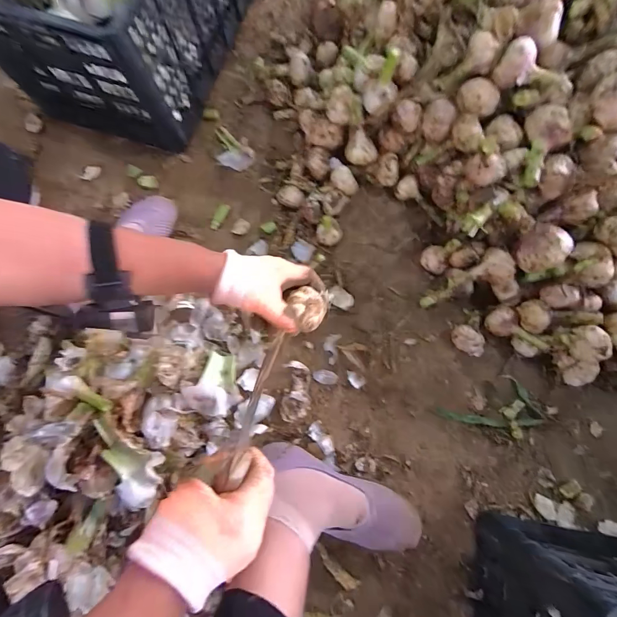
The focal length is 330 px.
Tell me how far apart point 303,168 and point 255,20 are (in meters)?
0.377

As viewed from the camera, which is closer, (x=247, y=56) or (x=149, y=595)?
(x=149, y=595)

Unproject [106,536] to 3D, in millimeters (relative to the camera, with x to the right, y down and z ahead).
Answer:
(-290, 328, 477)

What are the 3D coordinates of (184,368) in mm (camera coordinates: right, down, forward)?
(-187, 91, 502)

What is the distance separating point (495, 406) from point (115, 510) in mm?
586

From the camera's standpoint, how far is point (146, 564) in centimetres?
22.9

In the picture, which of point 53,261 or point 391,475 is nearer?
point 53,261

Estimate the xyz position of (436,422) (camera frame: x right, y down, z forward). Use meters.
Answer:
(0.198, 0.176, 0.514)

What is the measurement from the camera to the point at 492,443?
50.5 cm

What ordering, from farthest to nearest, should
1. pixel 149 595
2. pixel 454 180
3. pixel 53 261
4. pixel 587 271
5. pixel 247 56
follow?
pixel 247 56
pixel 454 180
pixel 587 271
pixel 53 261
pixel 149 595

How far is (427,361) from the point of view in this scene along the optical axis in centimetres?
53.7

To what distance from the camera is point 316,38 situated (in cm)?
63.6

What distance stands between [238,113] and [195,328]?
430mm

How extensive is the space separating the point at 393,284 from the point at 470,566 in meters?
0.425

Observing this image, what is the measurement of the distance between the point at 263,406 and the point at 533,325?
1.355ft

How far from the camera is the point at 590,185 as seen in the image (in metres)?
0.436

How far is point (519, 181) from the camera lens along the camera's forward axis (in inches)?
17.88

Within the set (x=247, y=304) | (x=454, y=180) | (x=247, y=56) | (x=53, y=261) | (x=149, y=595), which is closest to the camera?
(x=149, y=595)

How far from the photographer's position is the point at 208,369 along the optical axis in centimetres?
50.5

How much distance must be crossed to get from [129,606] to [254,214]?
535 millimetres

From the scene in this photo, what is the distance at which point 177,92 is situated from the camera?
22.95 inches

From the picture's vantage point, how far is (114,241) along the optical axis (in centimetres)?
30.7
